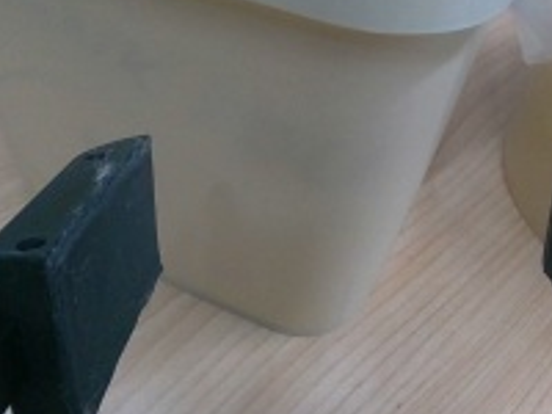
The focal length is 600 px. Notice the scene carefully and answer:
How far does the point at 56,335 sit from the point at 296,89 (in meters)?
0.071

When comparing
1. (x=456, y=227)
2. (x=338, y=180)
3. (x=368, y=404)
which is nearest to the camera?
(x=338, y=180)

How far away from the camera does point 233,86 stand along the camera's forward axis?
12.8 centimetres

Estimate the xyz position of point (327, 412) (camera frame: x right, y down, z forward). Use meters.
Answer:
(0.016, 0.065, 0.194)

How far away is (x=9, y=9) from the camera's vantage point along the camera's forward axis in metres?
0.144

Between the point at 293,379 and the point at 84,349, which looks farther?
the point at 293,379

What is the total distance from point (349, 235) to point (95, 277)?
93mm

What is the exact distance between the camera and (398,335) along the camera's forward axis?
211 millimetres

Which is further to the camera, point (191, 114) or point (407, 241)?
point (407, 241)

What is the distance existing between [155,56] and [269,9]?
1.38 inches

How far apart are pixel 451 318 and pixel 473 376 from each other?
22mm

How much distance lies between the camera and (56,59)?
151 mm

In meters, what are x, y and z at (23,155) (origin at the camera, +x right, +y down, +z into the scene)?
(-0.083, -0.017, 0.200)

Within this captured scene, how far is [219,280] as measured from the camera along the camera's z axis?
7.78 inches

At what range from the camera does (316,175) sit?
141mm

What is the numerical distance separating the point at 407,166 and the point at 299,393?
0.296 ft

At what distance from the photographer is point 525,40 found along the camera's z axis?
13.4cm

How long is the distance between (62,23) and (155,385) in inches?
4.54

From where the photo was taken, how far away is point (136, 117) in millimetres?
153

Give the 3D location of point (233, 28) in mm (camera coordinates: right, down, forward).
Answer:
(-8, -35, 116)

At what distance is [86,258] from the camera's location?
7.5 centimetres

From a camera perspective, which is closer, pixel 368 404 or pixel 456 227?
pixel 368 404

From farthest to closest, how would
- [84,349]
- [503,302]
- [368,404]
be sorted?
1. [503,302]
2. [368,404]
3. [84,349]
